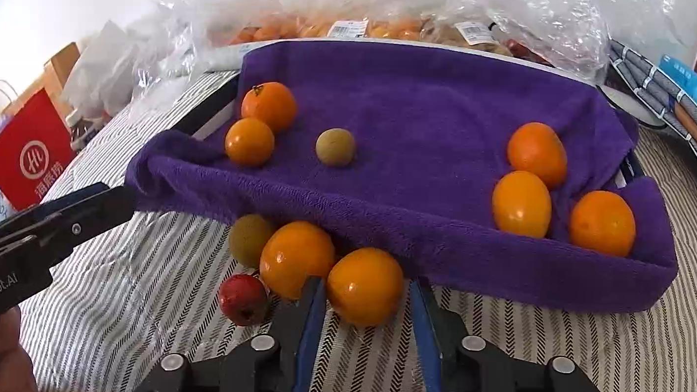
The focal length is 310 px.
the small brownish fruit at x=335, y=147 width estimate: 2.5cm
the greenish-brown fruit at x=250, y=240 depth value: 13.9cm
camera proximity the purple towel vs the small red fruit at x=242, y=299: The small red fruit
